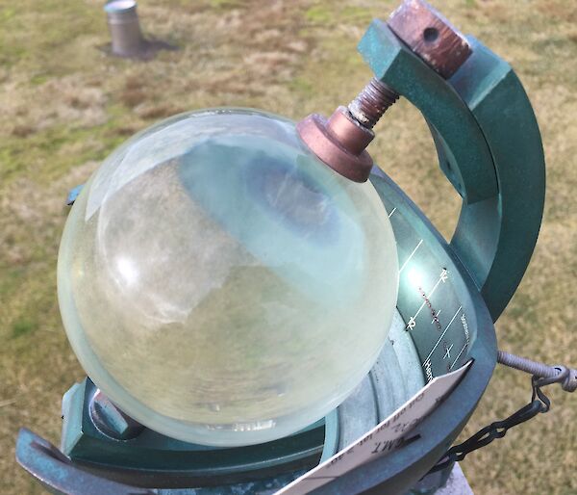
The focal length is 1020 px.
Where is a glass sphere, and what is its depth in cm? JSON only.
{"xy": [225, 279], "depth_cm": 29.2}
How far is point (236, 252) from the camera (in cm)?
29.2
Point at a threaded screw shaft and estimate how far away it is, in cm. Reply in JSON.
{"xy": [372, 103], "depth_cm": 31.1}
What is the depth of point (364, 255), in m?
0.309
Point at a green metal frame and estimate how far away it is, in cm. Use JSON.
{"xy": [477, 156], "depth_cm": 32.4}
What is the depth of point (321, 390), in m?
0.314
